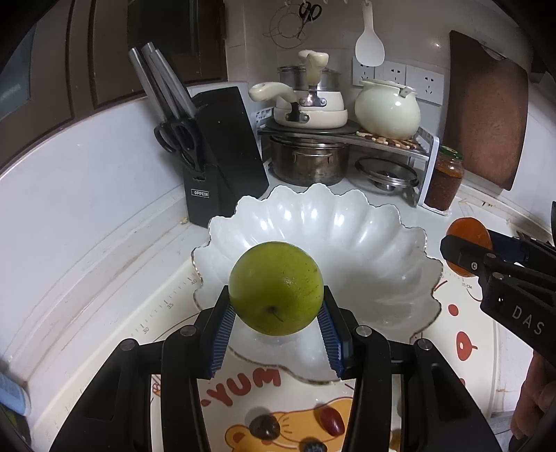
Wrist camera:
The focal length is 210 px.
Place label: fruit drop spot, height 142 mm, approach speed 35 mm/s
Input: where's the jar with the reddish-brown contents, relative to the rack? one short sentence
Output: The jar is next to the right end of the rack.
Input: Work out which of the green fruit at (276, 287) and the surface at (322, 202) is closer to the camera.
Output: the green fruit at (276, 287)
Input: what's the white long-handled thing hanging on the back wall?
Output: A white spoon
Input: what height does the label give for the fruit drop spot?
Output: 142 mm
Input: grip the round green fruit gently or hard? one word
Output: Gently
